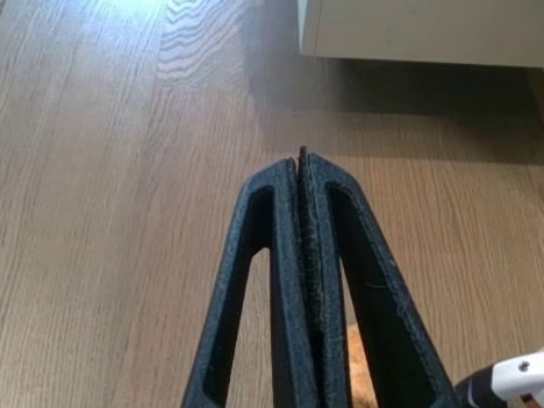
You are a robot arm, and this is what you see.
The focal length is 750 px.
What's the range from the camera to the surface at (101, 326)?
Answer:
It's roughly 81.9 centimetres from the lens.
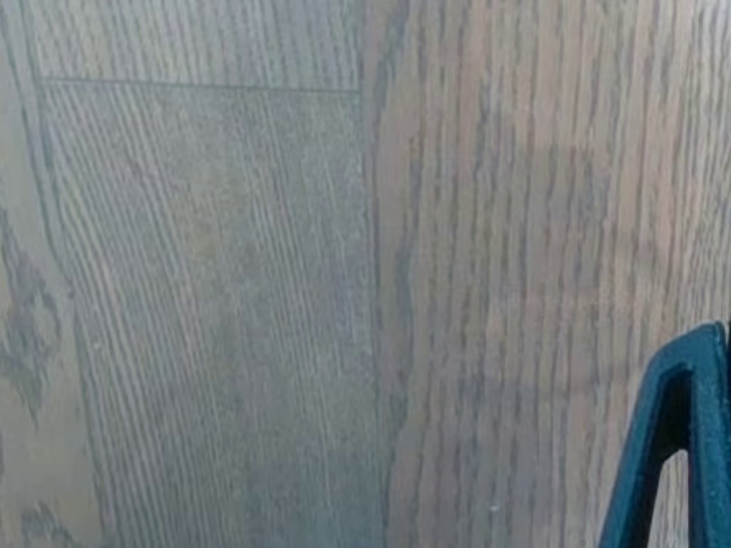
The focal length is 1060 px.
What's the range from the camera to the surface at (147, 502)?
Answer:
It's roughly 50.0 centimetres from the lens.
